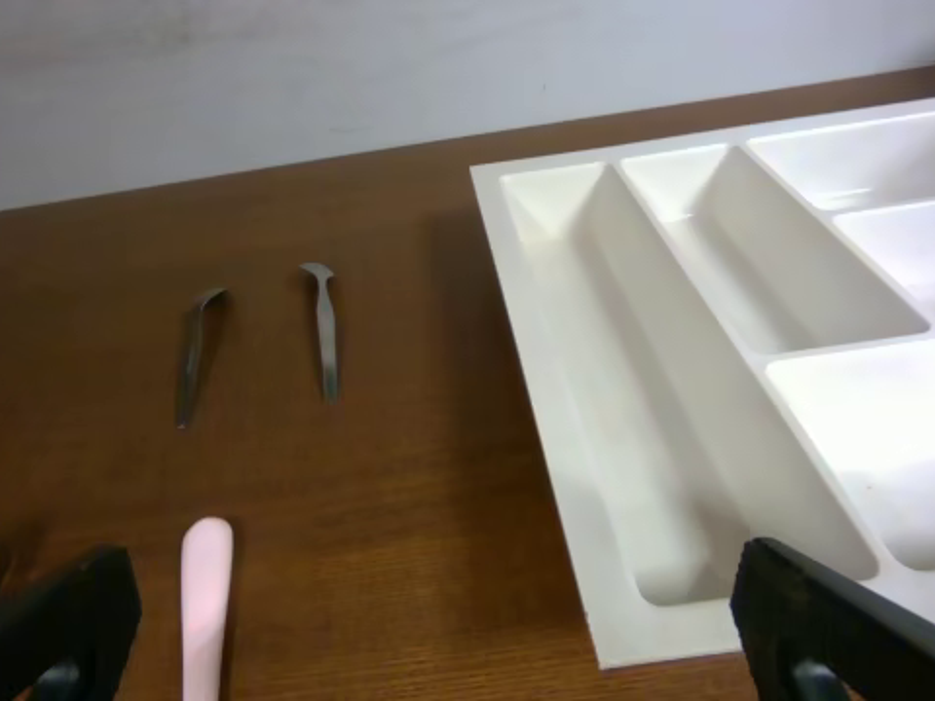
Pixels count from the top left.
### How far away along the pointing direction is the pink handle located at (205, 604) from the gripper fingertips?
That'd be 11.1 cm.

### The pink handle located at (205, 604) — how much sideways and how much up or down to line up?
I'd say 9.4 cm left and 13.0 cm down.

